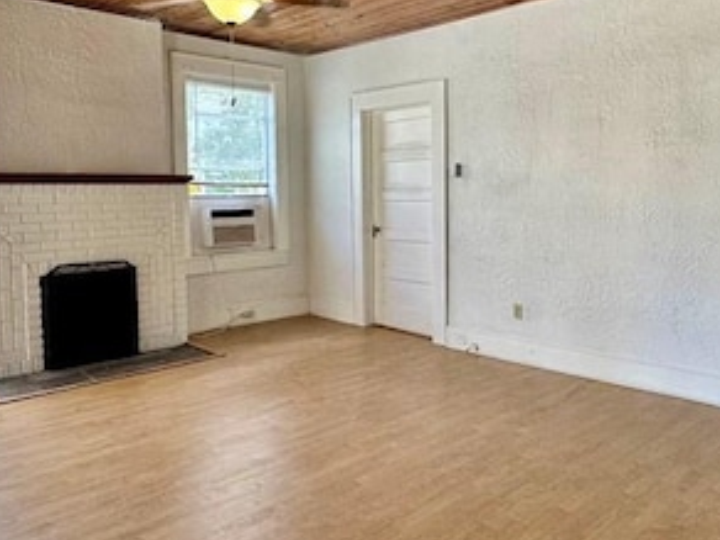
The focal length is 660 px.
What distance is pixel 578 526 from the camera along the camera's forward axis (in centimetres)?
253

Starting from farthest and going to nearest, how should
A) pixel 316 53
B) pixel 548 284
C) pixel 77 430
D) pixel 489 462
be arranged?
1. pixel 316 53
2. pixel 548 284
3. pixel 77 430
4. pixel 489 462

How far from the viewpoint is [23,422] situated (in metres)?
3.85

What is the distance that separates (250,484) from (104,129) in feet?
10.5

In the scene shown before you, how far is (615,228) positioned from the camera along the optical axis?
4.13 m

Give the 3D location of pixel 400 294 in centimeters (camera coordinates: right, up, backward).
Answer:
(39, -19, -595)

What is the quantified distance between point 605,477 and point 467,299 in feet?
7.61

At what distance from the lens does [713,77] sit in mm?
3557

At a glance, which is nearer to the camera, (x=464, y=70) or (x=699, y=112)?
(x=699, y=112)

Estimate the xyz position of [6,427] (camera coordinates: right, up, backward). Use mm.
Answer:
(-1885, -827, -3771)

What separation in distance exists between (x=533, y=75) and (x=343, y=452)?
2842 mm

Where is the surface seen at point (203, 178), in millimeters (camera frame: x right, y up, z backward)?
(-1348, 832, -5859)

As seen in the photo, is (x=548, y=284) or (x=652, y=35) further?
(x=548, y=284)

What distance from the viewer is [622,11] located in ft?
12.8

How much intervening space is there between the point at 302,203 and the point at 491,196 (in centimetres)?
227

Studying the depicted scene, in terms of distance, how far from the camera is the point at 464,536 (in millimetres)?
2499

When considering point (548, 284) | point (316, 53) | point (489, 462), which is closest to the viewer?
point (489, 462)

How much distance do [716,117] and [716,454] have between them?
1847 mm

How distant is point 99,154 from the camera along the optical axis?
198 inches

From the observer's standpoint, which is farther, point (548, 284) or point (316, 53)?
point (316, 53)

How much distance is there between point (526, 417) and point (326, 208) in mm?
3252

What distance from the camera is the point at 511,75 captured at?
4593 mm

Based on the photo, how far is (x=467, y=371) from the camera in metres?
4.61
